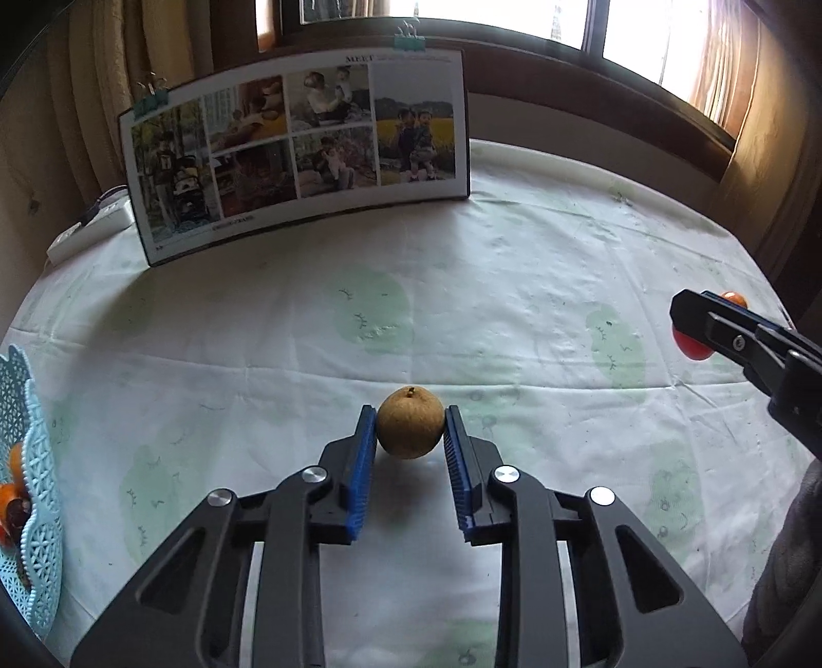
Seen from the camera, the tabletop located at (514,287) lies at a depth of 7.5in.
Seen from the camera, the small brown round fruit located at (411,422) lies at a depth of 4.1in.
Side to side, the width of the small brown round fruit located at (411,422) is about 1.0in.
